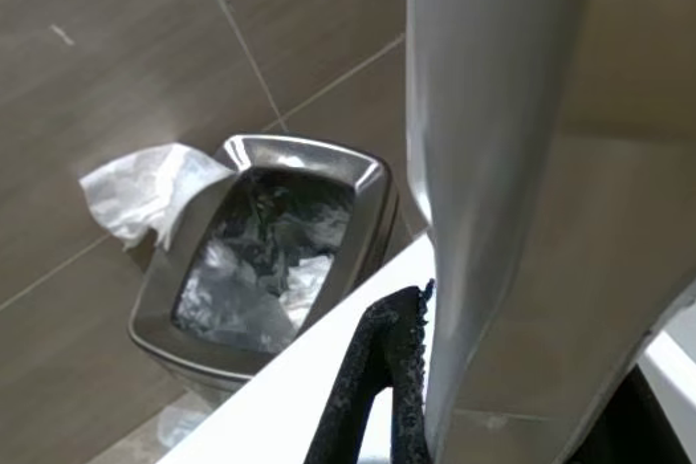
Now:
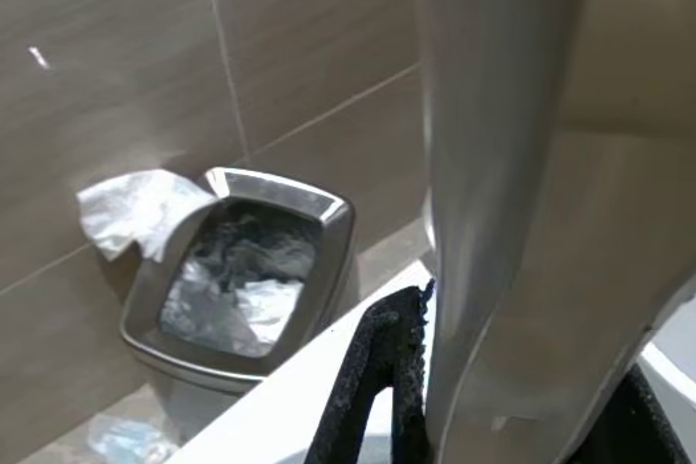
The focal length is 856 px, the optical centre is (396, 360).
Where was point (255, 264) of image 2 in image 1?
[305, 239]
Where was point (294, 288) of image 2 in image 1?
[331, 267]
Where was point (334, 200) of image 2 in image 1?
[369, 162]
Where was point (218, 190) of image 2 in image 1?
[237, 161]
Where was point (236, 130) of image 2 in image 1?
[260, 89]
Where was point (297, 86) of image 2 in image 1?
[323, 27]
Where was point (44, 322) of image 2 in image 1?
[81, 318]
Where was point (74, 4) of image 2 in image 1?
out of view
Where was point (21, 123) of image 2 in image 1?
out of view
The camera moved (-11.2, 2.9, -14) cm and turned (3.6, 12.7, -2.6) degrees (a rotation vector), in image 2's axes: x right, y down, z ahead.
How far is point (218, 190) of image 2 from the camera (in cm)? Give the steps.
In image 1: (237, 161)
Lens distortion: small
Without the rotation = (237, 161) rotated by (-3.6, -12.7, 2.6) degrees = (41, 194)
Disparity in x = 41 - 218 = -177 px
Pixels from centre = 41 - 396 = -355 px
Depth = (focal length * move right - pixels from centre * move ahead) / disparity = (856 * (-11.2) - (-355) * (-14)) / (-177) = (-9587.2 - 4970) / (-177) = -14557.2 / (-177) = 82.2 cm
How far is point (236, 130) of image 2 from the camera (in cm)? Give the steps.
In image 1: (260, 89)
Lens distortion: small
Without the rotation = (260, 89) rotated by (-3.6, -12.7, 2.6) degrees = (72, 122)
Disparity in x = 72 - 236 = -164 px
Pixels from centre = 72 - 396 = -324 px
Depth = (focal length * move right - pixels from centre * move ahead) / disparity = (856 * (-11.2) - (-324) * (-14)) / (-164) = (-9587.2 - 4536) / (-164) = -14123.2 / (-164) = 86.1 cm
